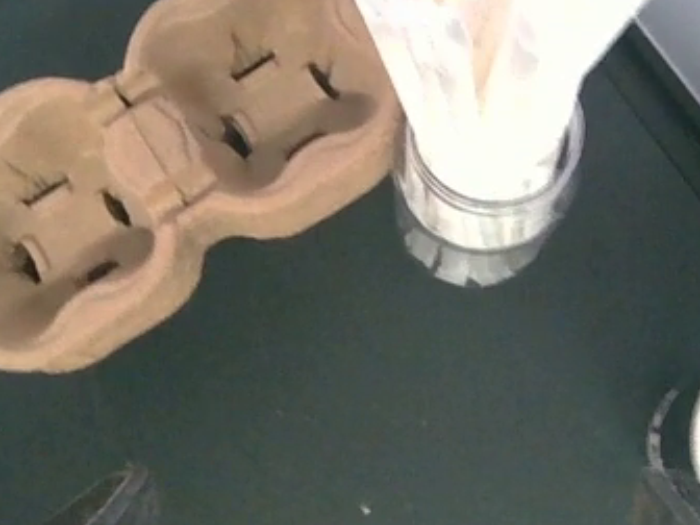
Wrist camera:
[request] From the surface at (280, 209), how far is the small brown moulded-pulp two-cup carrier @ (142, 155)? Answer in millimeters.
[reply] approx 60 mm
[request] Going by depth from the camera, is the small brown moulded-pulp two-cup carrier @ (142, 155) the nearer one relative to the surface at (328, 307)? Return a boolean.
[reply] True
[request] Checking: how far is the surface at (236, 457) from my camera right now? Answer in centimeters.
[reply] About 39.3 cm.
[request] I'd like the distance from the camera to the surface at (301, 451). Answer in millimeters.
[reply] Roughly 391 mm from the viewpoint.
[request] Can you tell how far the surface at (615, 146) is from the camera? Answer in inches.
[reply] Approximately 16.2 in.
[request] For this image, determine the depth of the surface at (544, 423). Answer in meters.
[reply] Depth: 0.386 m.
